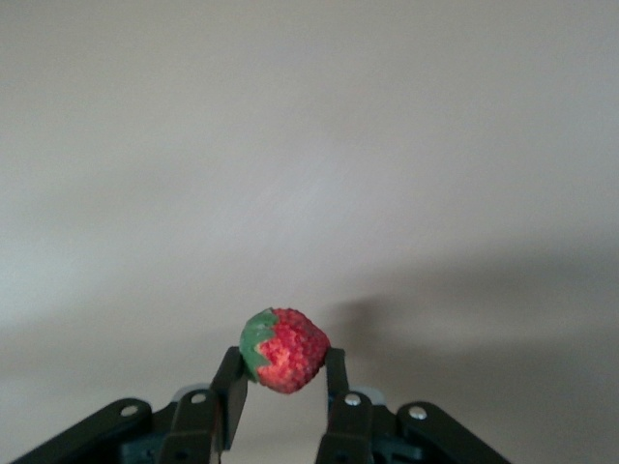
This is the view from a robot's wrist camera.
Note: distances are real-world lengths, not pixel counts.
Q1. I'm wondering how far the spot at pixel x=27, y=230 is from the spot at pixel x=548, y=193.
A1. approx. 34.8 centimetres

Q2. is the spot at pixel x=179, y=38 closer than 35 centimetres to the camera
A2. yes

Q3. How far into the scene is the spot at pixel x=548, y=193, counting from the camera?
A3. approx. 20.0 centimetres

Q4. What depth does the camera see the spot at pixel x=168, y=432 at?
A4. approx. 10.4 centimetres

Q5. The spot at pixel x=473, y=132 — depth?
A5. approx. 20.8 centimetres

